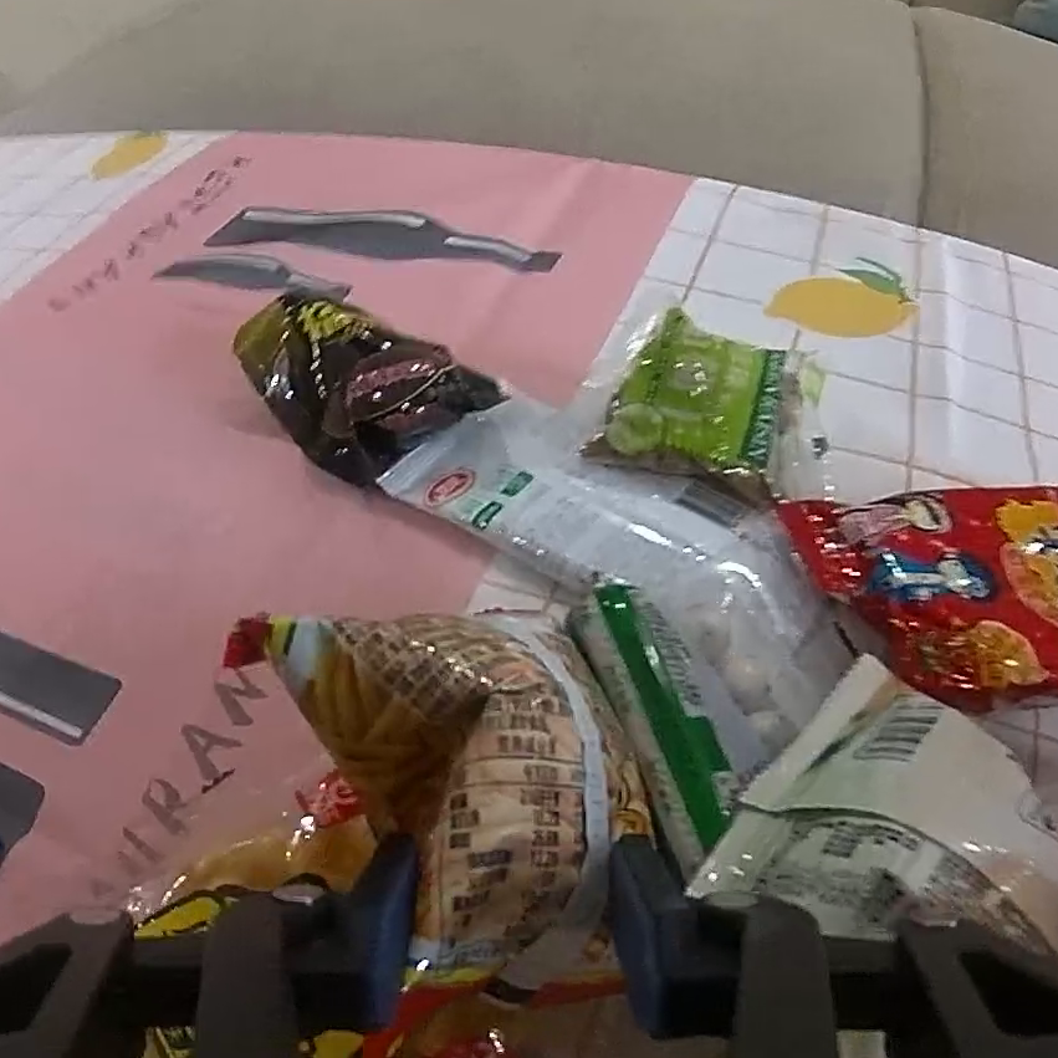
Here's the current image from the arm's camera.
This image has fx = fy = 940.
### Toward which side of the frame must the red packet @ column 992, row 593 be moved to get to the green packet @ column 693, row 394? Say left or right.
Left.

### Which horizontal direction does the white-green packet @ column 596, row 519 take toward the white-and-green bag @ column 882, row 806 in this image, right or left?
Right.

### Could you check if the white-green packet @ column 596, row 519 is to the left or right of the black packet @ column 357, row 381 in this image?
Right.

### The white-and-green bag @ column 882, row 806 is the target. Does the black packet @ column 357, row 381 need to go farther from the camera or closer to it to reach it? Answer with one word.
Closer.

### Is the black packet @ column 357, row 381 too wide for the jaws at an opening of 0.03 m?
Yes.

